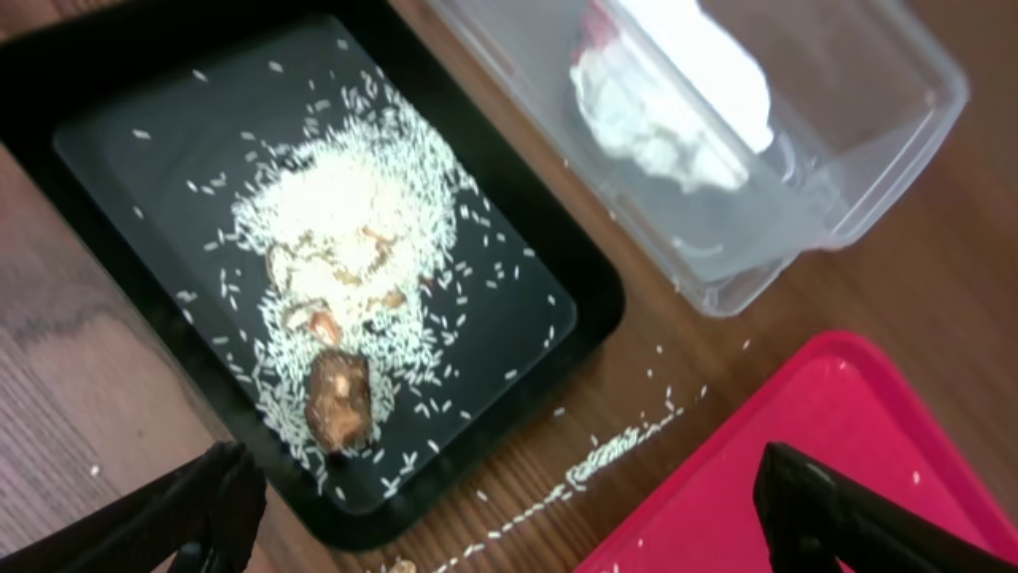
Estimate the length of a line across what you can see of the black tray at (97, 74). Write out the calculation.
Real size ≈ 18.7 cm
Edge pixels: (154, 327), (455, 87)
Apparent size = √((455 − 154)² + (327 − 87)²) = 385 px
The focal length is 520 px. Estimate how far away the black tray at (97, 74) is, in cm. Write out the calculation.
Distance = focal length × real size ÷ apparent size = 520 × 18.7 ÷ 385 = 25.3 cm
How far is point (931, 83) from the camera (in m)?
0.313
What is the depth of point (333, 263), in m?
0.266
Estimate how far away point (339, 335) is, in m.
0.258
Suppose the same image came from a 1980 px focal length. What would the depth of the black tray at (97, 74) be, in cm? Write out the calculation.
Distance = focal length × real size ÷ apparent size = 1980 × 18.7 ÷ 385 = 96.2 cm
